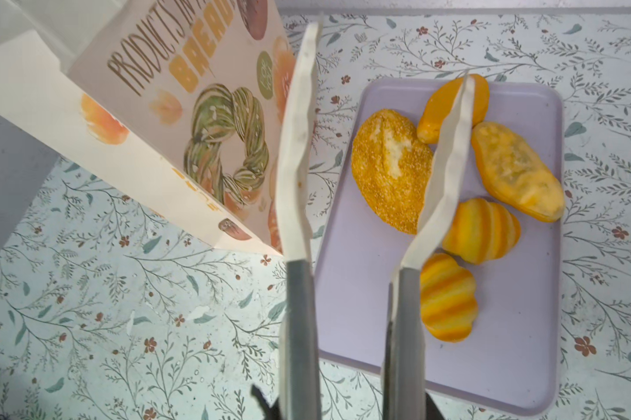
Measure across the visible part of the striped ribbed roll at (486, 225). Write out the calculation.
True size ≈ 6.6 cm
Opposite edges: (471, 263), (496, 203)
Size in the image = √((496 − 471)² + (263 − 203)²) = 65 px
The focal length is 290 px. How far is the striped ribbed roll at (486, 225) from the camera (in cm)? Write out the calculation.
Distance from the camera = focal length × true size ÷ size in the image = 290 × 6.6 ÷ 65 = 29.4 cm
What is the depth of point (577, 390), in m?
0.285
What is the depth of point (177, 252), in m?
0.421
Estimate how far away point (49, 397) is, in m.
0.382
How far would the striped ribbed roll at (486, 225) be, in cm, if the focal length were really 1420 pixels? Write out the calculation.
Distance from the camera = focal length × true size ÷ size in the image = 1420 × 6.6 ÷ 65 = 144.2 cm
